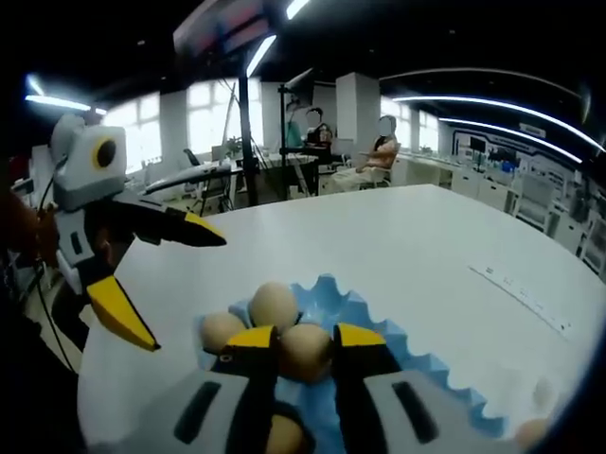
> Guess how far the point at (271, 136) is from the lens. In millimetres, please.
Roughly 3954 millimetres from the viewpoint.
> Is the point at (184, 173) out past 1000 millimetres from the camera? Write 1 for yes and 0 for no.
0
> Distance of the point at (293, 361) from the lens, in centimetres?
Around 8.9 centimetres.
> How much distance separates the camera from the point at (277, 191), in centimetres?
Roughly 209.7 centimetres from the viewpoint.
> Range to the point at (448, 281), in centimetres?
Somewhere near 22.1 centimetres.
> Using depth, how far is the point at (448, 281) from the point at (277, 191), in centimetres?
Roughly 201.1 centimetres in a straight line.
